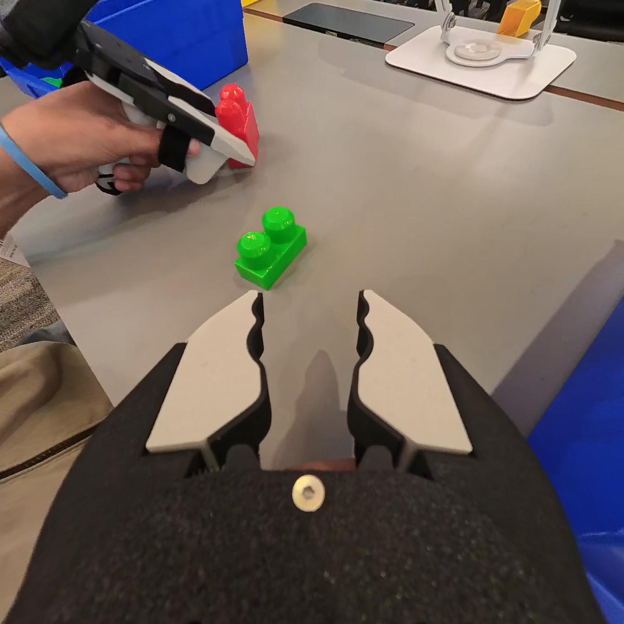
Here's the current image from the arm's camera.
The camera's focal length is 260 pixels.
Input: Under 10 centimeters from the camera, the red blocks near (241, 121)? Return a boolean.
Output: False
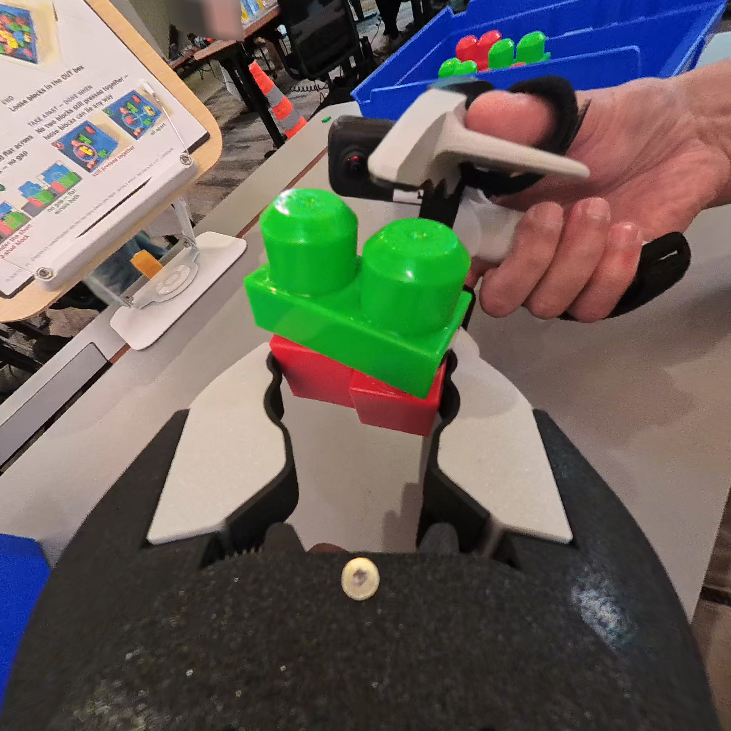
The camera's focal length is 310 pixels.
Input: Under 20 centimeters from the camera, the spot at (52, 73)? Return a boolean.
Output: False
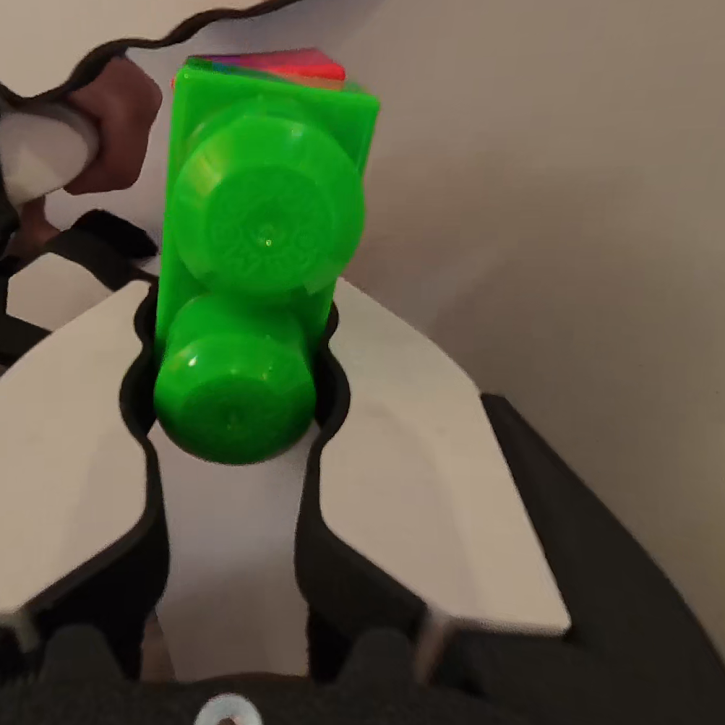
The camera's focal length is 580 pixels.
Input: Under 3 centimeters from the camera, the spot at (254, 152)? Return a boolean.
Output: False
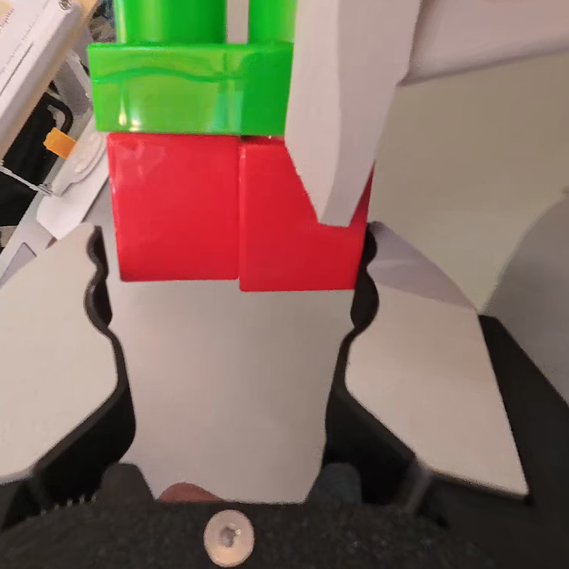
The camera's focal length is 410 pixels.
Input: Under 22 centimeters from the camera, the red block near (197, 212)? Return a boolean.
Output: True
